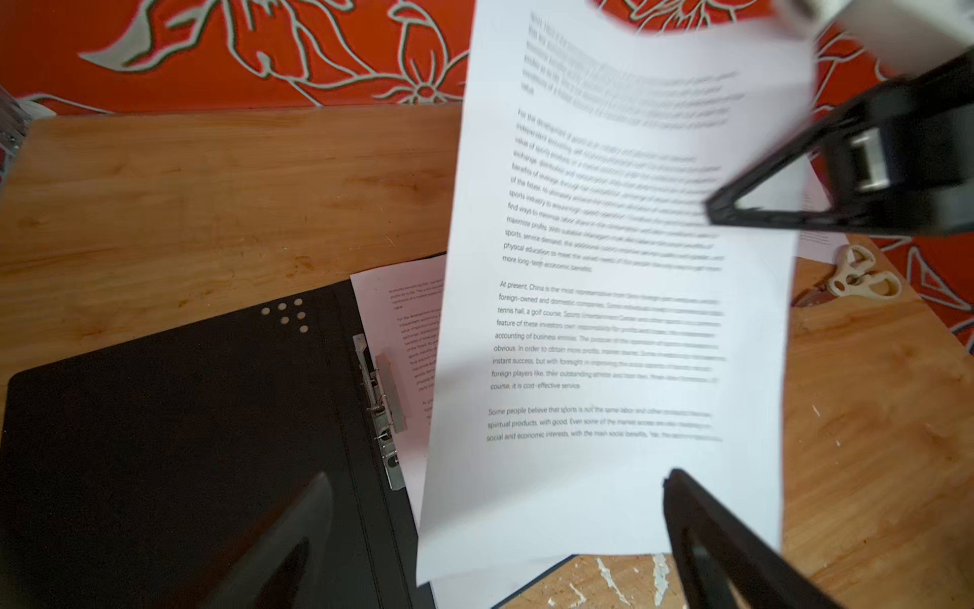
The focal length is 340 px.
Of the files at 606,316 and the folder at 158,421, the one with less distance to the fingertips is the files.
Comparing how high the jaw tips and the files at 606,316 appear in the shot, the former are lower.
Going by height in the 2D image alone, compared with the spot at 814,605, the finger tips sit higher.
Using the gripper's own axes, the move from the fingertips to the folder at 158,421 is 279 mm to the left, 130 mm down and 153 mm forward.
